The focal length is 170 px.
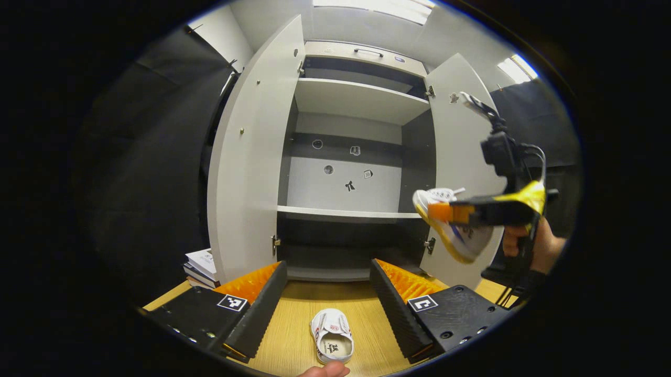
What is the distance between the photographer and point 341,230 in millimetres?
650

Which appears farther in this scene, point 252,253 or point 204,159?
point 204,159

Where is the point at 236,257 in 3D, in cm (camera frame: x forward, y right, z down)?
(18.3, -13.2, 10.2)

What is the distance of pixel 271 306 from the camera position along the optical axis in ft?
0.282

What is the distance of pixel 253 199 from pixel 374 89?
49.6 cm

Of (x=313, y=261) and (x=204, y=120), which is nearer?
(x=313, y=261)

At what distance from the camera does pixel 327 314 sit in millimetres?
327

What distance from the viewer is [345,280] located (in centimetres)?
38.1

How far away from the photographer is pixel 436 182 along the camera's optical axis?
0.433 meters

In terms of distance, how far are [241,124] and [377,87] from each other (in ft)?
1.492

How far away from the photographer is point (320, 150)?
0.636m

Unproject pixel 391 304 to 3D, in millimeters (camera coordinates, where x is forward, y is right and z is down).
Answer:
(82, 38, 86)

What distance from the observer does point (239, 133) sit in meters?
0.178

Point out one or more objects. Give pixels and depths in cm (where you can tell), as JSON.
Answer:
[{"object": "pale wooden table", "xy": [293, 335]}, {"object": "tall grey wooden shoe cabinet", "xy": [356, 173], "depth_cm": 65.4}]

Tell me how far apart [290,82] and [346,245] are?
66.0 cm

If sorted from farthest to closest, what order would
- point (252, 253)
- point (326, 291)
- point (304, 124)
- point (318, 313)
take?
point (304, 124) > point (326, 291) > point (318, 313) > point (252, 253)

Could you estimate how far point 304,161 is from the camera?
0.633 metres

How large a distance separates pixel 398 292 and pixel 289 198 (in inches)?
23.31
